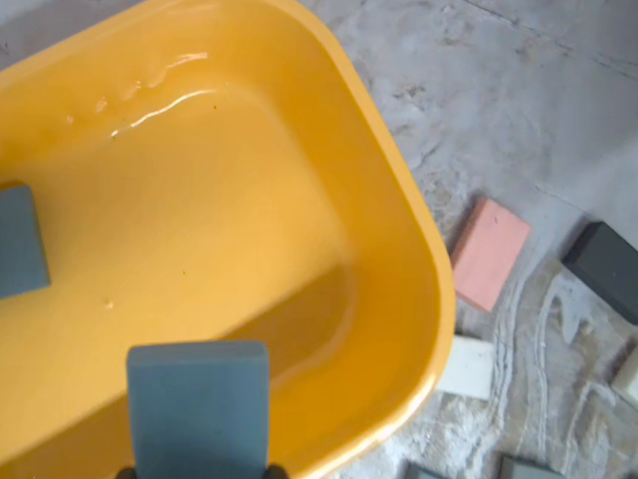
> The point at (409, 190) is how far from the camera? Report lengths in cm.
About 18.4 cm.
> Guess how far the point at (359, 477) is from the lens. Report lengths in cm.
About 24.3 cm.
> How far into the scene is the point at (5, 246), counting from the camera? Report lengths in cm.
About 18.8 cm.
